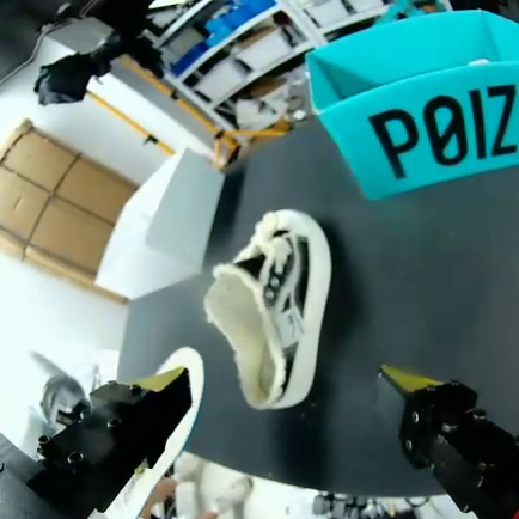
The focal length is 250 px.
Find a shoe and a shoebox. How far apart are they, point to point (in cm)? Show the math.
Shoe: pixel (267, 305), depth: about 24.4 cm
Shoebox: pixel (464, 120), depth: about 17.8 cm
Offset across the image: about 28.7 cm
Depth offset = 24.4 - 17.8 = 6.6 cm
Total distance = sqrt(offset across the image^2 + depth offset^2) = sqrt(28.7^2 + 6.6^2) = 29.4 cm
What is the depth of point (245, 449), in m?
0.293
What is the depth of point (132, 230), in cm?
68.7
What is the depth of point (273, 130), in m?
1.972
